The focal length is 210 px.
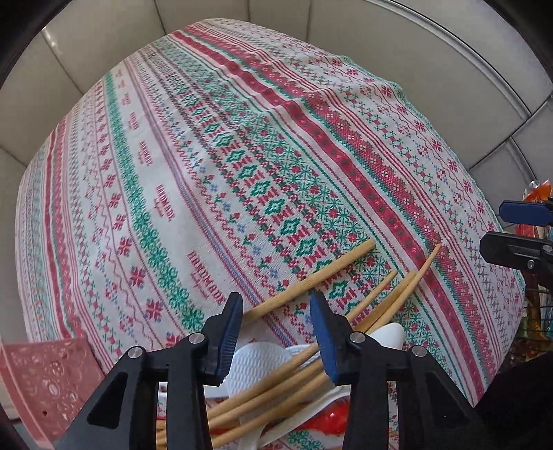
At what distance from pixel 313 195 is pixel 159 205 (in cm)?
12.2

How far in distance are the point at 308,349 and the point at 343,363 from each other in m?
0.06

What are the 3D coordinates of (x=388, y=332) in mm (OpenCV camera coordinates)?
(70, 57, 114)

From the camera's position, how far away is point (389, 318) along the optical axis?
12.2cm

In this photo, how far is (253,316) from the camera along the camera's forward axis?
0.13m

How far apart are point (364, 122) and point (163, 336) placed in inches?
10.06

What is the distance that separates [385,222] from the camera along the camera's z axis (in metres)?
0.15

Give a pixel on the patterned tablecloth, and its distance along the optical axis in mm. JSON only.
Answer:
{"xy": [207, 155], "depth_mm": 158}

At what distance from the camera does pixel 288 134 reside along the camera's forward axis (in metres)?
0.17

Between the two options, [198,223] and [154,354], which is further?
[198,223]

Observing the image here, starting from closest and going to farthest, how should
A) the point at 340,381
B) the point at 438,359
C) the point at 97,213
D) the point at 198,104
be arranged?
1. the point at 340,381
2. the point at 438,359
3. the point at 97,213
4. the point at 198,104

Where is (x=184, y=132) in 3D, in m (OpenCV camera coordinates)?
(-0.091, -0.107, 0.173)

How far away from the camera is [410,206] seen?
0.15m

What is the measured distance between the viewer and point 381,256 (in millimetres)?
145

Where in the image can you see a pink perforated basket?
(45,377)

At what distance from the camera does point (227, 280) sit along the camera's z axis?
14.0cm

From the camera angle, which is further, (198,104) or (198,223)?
(198,104)

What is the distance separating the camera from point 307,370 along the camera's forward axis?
0.378 ft

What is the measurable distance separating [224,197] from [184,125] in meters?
0.10
